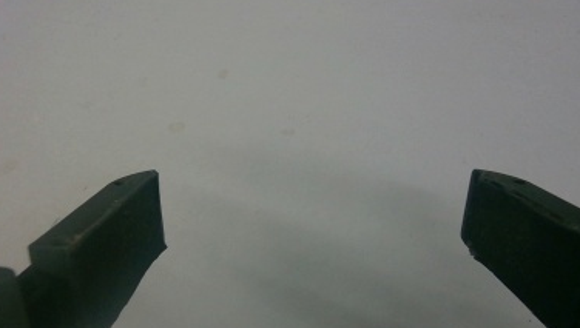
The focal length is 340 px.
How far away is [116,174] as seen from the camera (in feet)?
0.53

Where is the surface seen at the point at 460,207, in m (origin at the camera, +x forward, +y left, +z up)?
(0.139, -0.070, -0.018)

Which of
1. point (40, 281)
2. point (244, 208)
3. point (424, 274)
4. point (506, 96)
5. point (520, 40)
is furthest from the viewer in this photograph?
point (520, 40)

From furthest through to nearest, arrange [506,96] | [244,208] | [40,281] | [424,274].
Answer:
[506,96] → [244,208] → [424,274] → [40,281]

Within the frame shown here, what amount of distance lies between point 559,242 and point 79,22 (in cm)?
29.8

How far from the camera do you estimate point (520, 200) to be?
0.08 meters

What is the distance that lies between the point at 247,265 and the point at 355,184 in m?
0.06

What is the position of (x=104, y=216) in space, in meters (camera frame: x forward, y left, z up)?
(0.065, 0.037, -0.010)

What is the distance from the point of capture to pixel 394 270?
127 mm

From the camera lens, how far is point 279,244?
13.6 cm

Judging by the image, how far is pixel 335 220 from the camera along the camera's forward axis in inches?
5.50

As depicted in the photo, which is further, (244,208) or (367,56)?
(367,56)

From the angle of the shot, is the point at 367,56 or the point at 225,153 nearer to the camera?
the point at 225,153

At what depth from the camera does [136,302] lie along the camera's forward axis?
127 mm

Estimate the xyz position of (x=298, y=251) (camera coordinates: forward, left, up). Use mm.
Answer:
(134, -3, -35)

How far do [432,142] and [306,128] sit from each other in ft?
0.20

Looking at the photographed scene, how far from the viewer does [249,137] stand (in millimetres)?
168

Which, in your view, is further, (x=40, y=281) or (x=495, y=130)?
(x=495, y=130)

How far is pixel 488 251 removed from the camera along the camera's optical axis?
0.09 metres

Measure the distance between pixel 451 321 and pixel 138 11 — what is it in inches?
10.55

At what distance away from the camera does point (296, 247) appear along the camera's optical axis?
0.14 meters

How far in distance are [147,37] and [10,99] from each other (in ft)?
0.30

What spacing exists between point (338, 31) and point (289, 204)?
123 millimetres
